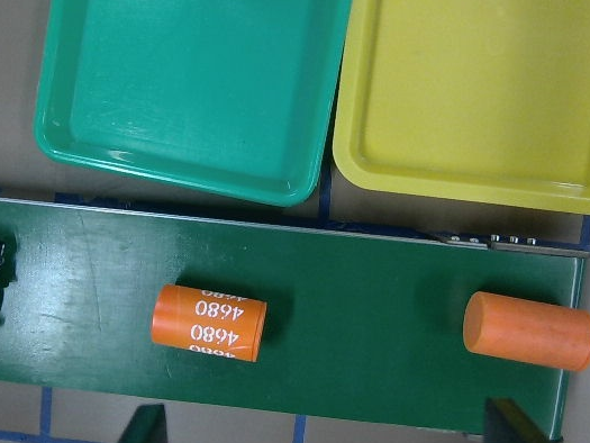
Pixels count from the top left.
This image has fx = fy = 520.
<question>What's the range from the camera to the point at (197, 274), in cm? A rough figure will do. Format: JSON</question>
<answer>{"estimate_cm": 42}</answer>
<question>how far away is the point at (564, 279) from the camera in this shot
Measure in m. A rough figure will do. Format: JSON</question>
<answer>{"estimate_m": 0.41}</answer>
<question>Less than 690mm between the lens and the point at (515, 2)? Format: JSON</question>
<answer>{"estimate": true}</answer>
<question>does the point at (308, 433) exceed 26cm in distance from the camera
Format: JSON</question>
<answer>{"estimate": true}</answer>
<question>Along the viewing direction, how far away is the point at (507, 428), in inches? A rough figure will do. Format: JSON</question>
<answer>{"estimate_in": 5}</answer>
